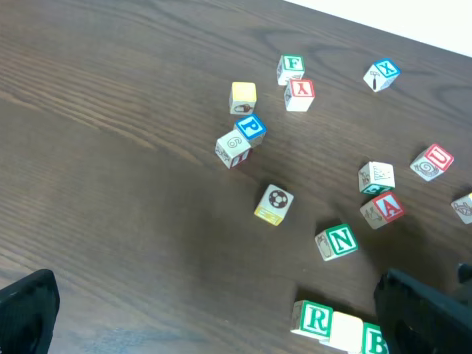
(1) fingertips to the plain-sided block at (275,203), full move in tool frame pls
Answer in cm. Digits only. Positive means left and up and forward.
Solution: [-6.7, -11.2, 23.4]
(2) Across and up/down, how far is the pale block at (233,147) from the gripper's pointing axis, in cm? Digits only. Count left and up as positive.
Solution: [-2.2, -6.7]
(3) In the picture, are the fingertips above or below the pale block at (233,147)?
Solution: Below
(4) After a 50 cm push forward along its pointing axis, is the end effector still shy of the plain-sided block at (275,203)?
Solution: No
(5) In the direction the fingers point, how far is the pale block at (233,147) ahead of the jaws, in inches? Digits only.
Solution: 11.2
